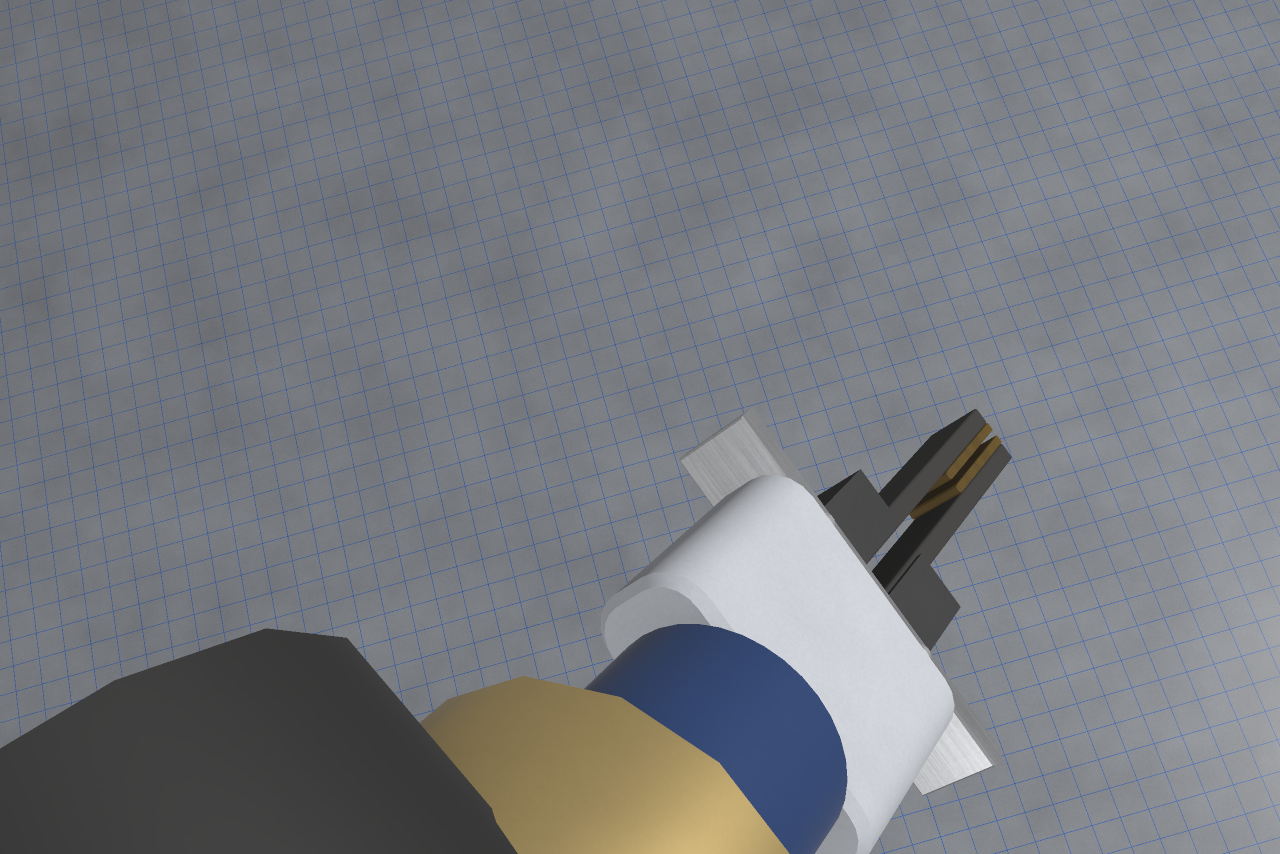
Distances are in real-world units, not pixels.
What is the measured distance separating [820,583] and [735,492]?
2.8 cm

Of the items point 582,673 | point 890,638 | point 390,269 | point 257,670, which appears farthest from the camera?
point 390,269

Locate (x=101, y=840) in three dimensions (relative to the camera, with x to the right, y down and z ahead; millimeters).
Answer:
(-55, 42, 149)

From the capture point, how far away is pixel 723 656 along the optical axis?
0.815ft

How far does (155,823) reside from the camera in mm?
151

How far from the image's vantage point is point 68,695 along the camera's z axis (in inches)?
29.74

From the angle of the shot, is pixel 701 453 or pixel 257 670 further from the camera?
pixel 701 453

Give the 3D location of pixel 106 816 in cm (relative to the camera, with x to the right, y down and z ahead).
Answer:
(-5.5, 4.0, 15.1)

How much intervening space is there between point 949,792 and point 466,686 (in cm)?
24.5

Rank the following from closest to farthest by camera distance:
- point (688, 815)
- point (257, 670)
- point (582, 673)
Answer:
point (257, 670), point (688, 815), point (582, 673)

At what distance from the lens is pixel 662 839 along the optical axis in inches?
7.61

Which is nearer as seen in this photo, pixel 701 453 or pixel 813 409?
pixel 701 453

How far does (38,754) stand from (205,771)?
0.056 feet

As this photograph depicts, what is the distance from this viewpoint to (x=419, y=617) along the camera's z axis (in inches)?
29.69

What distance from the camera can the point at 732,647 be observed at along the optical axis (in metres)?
0.251

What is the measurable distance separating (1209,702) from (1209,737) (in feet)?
0.056

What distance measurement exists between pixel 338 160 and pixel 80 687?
0.330 metres

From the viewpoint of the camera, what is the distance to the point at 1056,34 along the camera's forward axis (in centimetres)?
84.5

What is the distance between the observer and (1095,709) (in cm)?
70.9

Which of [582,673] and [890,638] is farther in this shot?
[582,673]

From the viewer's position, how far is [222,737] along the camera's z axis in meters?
0.162

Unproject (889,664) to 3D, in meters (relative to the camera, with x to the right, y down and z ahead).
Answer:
(0.050, 0.047, 0.289)
